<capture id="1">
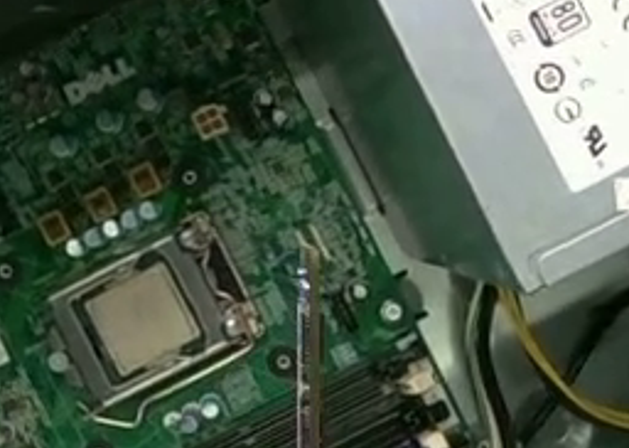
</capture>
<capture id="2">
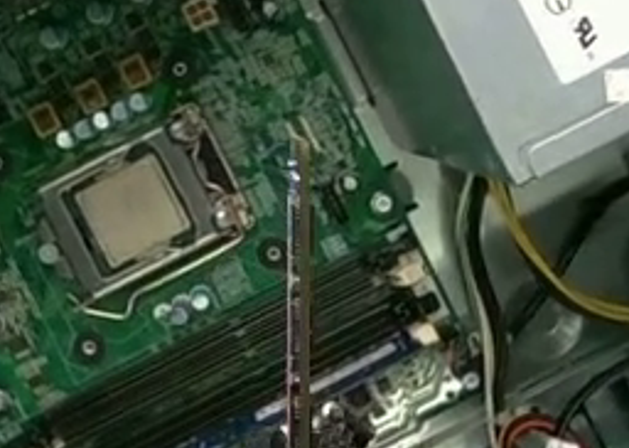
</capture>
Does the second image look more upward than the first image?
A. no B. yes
A.
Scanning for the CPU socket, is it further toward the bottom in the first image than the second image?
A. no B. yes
B.
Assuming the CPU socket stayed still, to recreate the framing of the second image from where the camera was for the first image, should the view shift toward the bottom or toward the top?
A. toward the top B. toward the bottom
B.
